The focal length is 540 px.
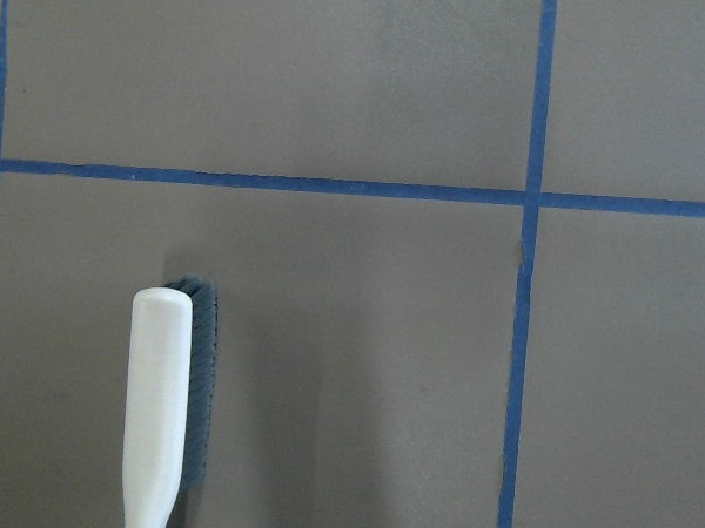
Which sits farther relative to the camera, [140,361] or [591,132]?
[591,132]

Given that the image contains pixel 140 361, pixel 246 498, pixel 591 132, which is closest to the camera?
pixel 140 361

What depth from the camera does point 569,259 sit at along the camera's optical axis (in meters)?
0.369

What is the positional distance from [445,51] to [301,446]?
29.8 centimetres

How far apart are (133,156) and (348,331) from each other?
0.206 m

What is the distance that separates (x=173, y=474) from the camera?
345mm

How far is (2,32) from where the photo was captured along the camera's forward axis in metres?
0.418

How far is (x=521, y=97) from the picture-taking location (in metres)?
0.374

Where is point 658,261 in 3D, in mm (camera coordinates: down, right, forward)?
(-2, 205, 363)

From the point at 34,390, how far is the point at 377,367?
0.263 m

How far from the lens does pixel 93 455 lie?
409mm

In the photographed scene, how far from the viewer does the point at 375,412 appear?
1.260 feet

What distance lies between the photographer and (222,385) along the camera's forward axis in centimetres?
39.8

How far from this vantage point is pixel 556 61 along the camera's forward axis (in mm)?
371

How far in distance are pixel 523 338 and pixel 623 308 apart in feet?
0.227

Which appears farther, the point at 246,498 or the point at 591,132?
the point at 246,498

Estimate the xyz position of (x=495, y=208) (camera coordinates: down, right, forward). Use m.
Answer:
(-0.039, 0.099, 0.375)

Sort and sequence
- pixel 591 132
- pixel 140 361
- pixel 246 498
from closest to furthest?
pixel 140 361
pixel 591 132
pixel 246 498

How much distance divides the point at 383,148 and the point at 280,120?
0.255ft

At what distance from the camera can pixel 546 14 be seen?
37.2cm

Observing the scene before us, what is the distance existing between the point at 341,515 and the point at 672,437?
233 mm

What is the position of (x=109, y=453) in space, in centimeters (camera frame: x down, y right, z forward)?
(14.2, -18.2, 40.7)
